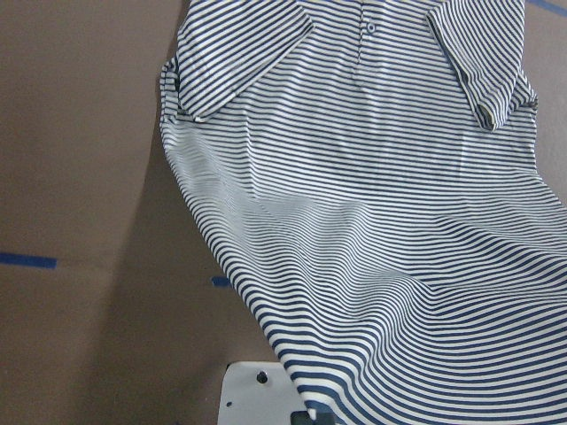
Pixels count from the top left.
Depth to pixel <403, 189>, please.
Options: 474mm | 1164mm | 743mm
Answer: 474mm
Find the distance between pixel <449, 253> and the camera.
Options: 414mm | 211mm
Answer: 414mm
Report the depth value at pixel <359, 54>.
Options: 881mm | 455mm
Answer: 455mm
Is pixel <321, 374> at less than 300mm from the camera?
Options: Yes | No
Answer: Yes
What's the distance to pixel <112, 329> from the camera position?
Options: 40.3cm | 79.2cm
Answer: 40.3cm
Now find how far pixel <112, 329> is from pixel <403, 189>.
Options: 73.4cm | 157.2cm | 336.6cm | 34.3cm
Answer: 34.3cm
